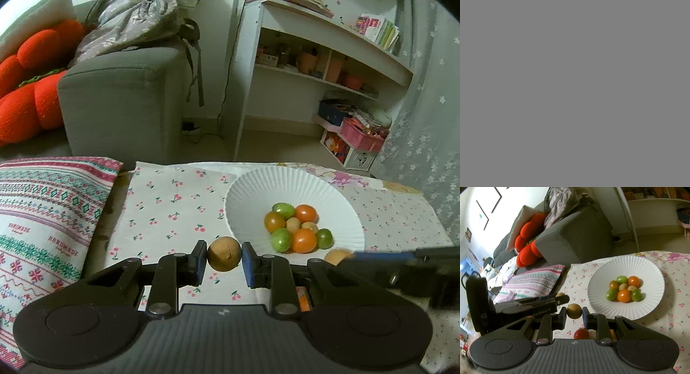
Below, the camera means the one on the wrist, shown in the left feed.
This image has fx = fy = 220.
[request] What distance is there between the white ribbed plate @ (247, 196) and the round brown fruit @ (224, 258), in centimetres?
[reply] 18.3 centimetres
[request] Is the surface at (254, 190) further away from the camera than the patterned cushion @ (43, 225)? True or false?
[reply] true
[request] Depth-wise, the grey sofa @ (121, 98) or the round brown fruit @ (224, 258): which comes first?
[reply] the round brown fruit
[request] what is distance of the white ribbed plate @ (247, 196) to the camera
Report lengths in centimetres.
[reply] 31.3 centimetres
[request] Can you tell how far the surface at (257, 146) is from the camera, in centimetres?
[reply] 118.8 centimetres
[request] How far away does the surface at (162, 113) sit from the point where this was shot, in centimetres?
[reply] 31.4 centimetres
